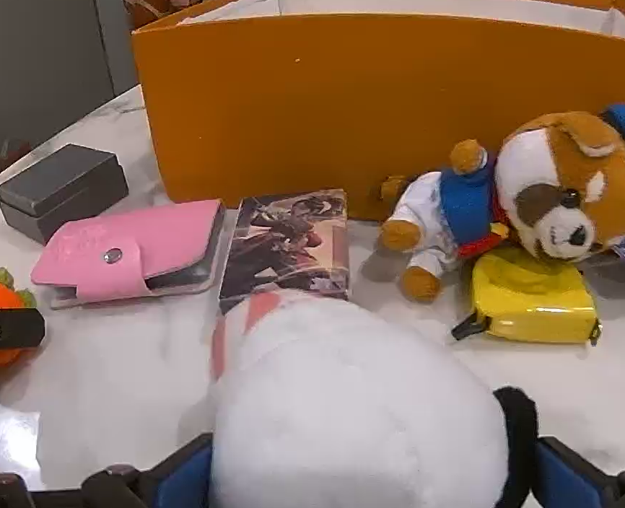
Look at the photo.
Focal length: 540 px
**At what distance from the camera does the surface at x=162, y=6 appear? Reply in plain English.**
The surface at x=162, y=6 is at a depth of 100.1 inches.

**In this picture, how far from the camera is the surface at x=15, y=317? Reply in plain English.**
From where the picture was taken, the surface at x=15, y=317 is about 8.2 inches away.

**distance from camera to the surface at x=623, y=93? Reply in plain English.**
Along the camera's viewing axis, the surface at x=623, y=93 is 8.4 inches out.

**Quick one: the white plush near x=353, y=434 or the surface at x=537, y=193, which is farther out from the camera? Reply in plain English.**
Of the two, the surface at x=537, y=193 and the white plush near x=353, y=434, the farther is the surface at x=537, y=193.

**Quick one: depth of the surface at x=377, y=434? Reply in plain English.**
Along the camera's viewing axis, the surface at x=377, y=434 is 4.0 inches out.

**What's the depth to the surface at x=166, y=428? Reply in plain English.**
Along the camera's viewing axis, the surface at x=166, y=428 is 8.0 inches out.

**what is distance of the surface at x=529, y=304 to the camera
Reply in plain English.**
Measured from the camera, the surface at x=529, y=304 is 8.3 inches away.

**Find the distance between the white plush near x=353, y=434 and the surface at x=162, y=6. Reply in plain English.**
Between the white plush near x=353, y=434 and the surface at x=162, y=6, the distance is 114.0 inches.

